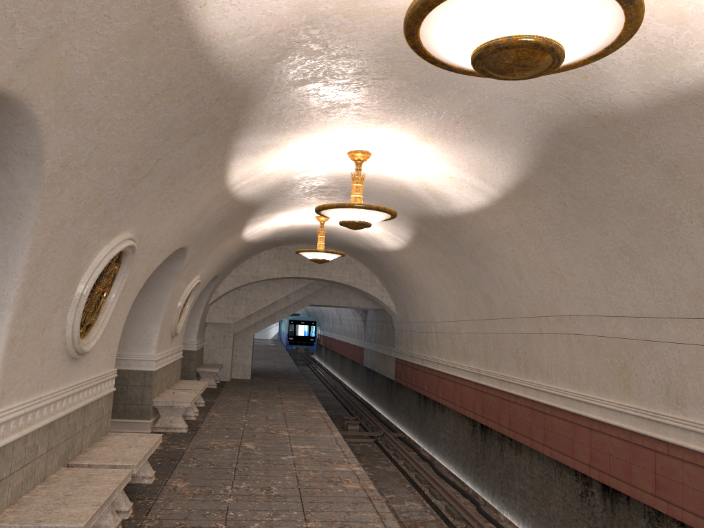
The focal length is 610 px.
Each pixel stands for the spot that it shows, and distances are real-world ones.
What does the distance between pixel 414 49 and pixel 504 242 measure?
566cm

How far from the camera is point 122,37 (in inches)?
119

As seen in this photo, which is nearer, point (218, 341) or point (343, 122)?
point (343, 122)

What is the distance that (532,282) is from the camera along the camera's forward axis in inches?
321

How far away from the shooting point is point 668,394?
582cm

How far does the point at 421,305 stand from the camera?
14.2 meters

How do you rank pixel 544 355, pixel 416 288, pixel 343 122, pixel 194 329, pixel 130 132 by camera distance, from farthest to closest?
pixel 194 329
pixel 416 288
pixel 544 355
pixel 343 122
pixel 130 132

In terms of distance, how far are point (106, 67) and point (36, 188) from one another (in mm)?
887

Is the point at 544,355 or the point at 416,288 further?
the point at 416,288

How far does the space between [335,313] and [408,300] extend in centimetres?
1675

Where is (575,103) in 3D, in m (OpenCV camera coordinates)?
(1.75, -1.26, 4.78)

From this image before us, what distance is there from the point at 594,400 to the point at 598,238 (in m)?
2.08

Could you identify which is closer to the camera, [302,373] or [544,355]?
[544,355]

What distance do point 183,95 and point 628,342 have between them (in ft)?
16.5

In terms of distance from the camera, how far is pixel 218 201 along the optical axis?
7.77 m

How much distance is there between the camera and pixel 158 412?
10.5 metres

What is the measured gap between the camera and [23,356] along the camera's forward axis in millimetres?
4333

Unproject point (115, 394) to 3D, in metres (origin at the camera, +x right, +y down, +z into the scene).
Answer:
(-3.76, 2.07, 9.70)

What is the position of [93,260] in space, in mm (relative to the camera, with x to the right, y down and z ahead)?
(-2188, -26, 5153)

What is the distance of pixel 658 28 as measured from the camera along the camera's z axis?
363 centimetres

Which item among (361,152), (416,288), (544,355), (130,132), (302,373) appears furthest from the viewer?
(302,373)

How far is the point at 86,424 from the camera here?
20.2 feet

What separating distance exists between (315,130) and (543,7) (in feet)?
13.9
